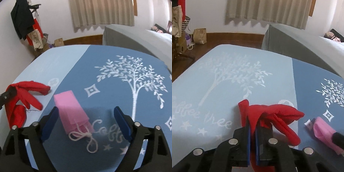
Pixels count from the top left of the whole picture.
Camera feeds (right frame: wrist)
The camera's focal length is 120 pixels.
(1) Taking depth into account, what's the distance between the surface at [259, 13] and the red cloth at pixel [271, 119]?
a. 197.0 cm
b. 410.7 cm
Solution: a
(2) Estimate how far from the lens the surface at [229, 24] is.
a. 98.4 cm
b. 170.7 cm
c. 296.2 cm
Solution: b
(3) Who's farther from the camera here, the surface at [238, 46] or the red cloth at pixel [271, 119]?
a. the red cloth at pixel [271, 119]
b. the surface at [238, 46]
Solution: b
(4) what is distance of the surface at [212, 109] to the camera
a. 17.8 cm
b. 38.3 cm
Solution: a
(5) If you stretched a string from the surface at [238, 46] straight to the surface at [215, 137], how long would it be?
a. 145.1 cm
b. 303.3 cm
c. 33.2 cm
d. 69.4 cm
Solution: c
(6) Identify the one closer to the camera: the surface at [272, 91] or the surface at [259, 13].
a. the surface at [272, 91]
b. the surface at [259, 13]
Solution: a
(7) What's the z-distance of the surface at [215, 137] from the camera?
a. 9.8 cm
b. 14.2 cm
c. 20.5 cm
d. 29.7 cm
Solution: b
(8) How much distance lies between the surface at [229, 24] and the surface at [272, 91], point to point?
a. 187.4 cm
b. 98.9 cm
Solution: a
